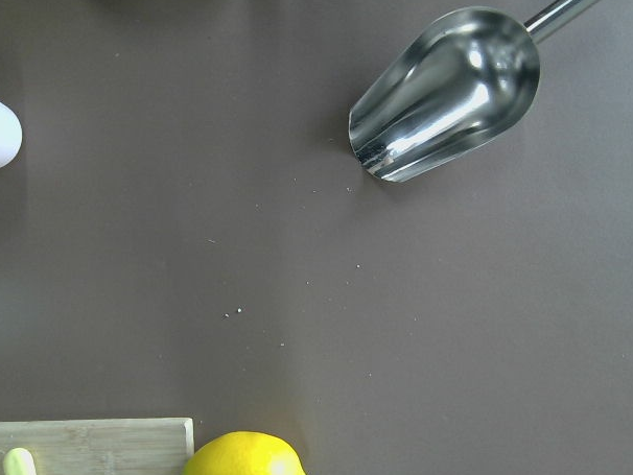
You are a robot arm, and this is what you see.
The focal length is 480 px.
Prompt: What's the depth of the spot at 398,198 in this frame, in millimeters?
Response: 389 mm

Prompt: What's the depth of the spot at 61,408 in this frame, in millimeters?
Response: 396 mm

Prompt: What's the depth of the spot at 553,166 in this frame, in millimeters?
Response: 384 mm

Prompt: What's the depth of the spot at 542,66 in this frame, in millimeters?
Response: 387 mm

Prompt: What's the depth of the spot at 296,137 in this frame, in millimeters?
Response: 395 mm

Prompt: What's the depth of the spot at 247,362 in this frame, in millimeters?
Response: 391 mm

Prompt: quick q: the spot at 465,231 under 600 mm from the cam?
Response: yes

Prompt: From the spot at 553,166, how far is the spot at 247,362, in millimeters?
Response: 292 mm

